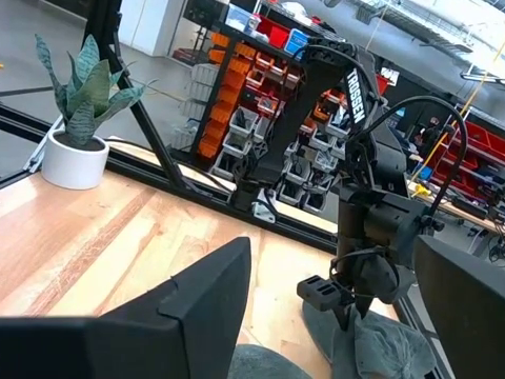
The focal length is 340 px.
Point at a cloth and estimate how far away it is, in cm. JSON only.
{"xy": [381, 348], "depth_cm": 46.4}
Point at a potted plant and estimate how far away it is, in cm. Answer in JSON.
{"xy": [77, 151], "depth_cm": 57.3}
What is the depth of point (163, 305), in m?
0.063
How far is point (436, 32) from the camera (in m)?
4.694
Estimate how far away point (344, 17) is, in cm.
493.6
